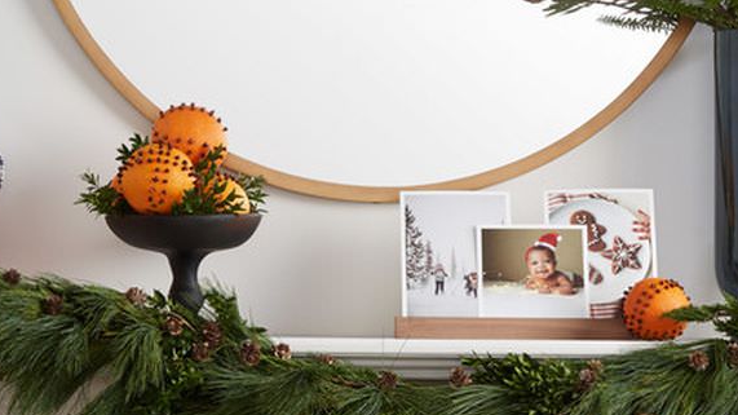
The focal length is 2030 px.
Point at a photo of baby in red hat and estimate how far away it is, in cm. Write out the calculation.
Position in the image: (533, 272)
Edge pixels: (480, 268), (583, 274)
Size in the image = sqrt((583 - 480)^2 + (274 - 268)^2) = 103 px
Physical size: about 12.2 cm
Distance = focal length * physical size / size in the image = 2030 * 12.2 / 103 = 240.4 cm
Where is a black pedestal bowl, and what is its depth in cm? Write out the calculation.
Position in the image: (184, 243)
Edge pixels: (110, 229), (242, 243)
Size in the image = sqrt((242 - 110)^2 + (243 - 229)^2) = 133 px
Physical size: about 15.0 cm
Distance = focal length * physical size / size in the image = 2030 * 15.0 / 133 = 228.9 cm
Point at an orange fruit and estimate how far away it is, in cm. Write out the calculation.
Position in the image: (155, 179)
Edge pixels: (120, 191), (191, 164)
Size in the image = sqrt((191 - 120)^2 + (191 - 164)^2) = 76 px
Physical size: about 8.5 cm
Distance = focal length * physical size / size in the image = 2030 * 8.5 / 76 = 227.0 cm
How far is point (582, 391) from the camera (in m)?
2.188
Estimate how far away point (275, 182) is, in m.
2.492
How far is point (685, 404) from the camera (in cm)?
221.2
